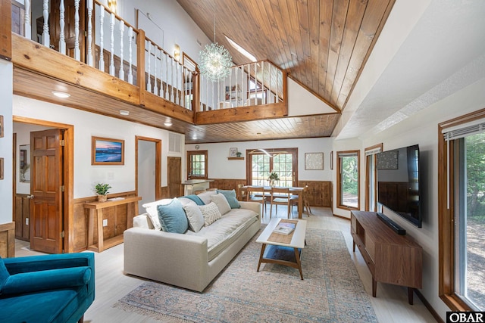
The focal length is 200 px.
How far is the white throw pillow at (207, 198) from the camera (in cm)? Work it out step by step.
Edges: (203, 202), (216, 191)
Physical size ~ 32.1 cm
Apparent size = sqrt((216 - 203)**2 + (202 - 191)**2) = 17 px
Distance = focal length * physical size / apparent size = 200 * 32.1 / 17 = 377.6 cm
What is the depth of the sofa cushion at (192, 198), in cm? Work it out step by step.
Edges: (185, 195), (204, 205)
Physical size ~ 34.9 cm
Apparent size = sqrt((204 - 185)**2 + (205 - 195)**2) = 21 px
Distance = focal length * physical size / apparent size = 200 * 34.9 / 21 = 332.4 cm
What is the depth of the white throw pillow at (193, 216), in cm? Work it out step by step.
Edges: (189, 203), (198, 232)
Physical size ~ 41.5 cm
Apparent size = sqrt((198 - 189)**2 + (232 - 203)**2) = 30 px
Distance = focal length * physical size / apparent size = 200 * 41.5 / 30 = 276.7 cm
